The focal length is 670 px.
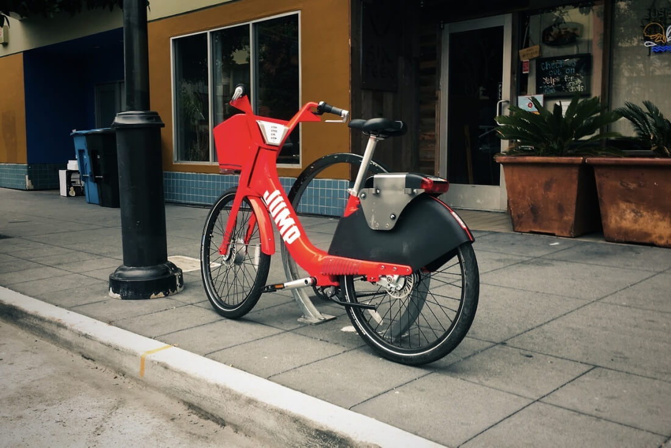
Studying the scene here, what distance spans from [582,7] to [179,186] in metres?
7.17

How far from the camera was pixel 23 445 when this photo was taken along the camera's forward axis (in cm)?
296

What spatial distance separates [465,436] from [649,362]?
4.55 feet

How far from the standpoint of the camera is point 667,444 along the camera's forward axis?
2561 mm

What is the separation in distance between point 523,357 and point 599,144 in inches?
209

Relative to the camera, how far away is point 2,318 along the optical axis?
499 centimetres

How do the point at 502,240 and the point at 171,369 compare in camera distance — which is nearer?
the point at 171,369

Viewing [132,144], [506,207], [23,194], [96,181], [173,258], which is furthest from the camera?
[23,194]

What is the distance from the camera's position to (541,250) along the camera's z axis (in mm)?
6645

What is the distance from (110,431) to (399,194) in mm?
1777

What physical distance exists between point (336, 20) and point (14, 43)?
10707 mm

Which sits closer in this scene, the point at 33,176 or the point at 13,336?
the point at 13,336

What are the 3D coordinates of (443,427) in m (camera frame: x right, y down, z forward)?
(0.44, 0.83, 2.75)

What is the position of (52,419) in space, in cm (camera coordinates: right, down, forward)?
(-136, 94, 325)

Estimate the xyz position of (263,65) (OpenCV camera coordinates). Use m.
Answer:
(-1.10, -2.44, 10.34)

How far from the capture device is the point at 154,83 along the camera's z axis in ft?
40.1

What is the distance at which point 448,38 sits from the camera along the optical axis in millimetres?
9766

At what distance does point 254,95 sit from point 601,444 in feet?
28.6

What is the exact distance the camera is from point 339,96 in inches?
357

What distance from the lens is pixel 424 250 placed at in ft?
10.9

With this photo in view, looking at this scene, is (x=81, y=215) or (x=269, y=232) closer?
(x=269, y=232)

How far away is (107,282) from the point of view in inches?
221

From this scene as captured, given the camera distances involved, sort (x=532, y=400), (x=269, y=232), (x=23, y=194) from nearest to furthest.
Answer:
(x=532, y=400) < (x=269, y=232) < (x=23, y=194)
